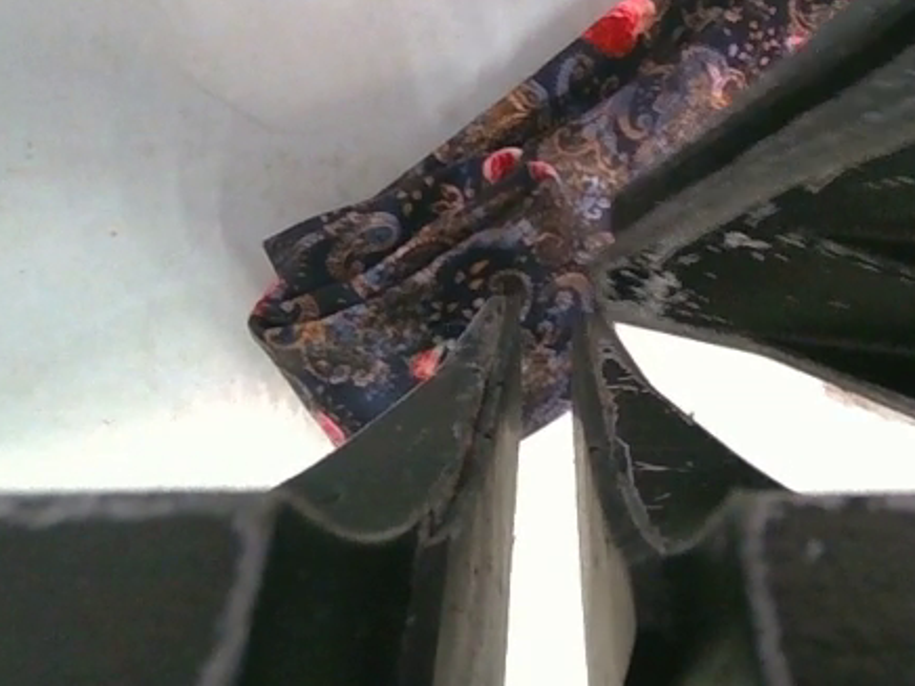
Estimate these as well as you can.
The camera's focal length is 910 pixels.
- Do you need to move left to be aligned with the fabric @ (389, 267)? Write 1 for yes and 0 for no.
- 1
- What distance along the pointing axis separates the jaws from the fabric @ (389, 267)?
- 1.2 cm
